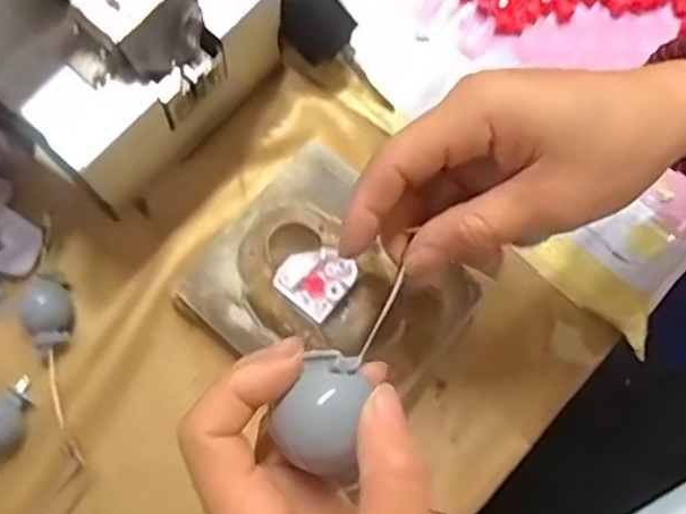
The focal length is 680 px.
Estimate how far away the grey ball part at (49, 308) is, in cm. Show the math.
Edges: (45, 276), (45, 351)
Real span: about 3.6 cm
Span in pixels = 351 - 276 = 75 px
Distance from the camera = focal length * real span / span in pixels = 680 * 3.6 / 75 = 32.6 cm
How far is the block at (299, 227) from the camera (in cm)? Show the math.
Edges: (215, 238), (415, 402)
Real span: about 12.6 cm
Span in pixels = sqrt((415 - 215)^2 + (402 - 238)^2) = 259 px
Distance from the camera = focal length * real span / span in pixels = 680 * 12.6 / 259 = 33.1 cm
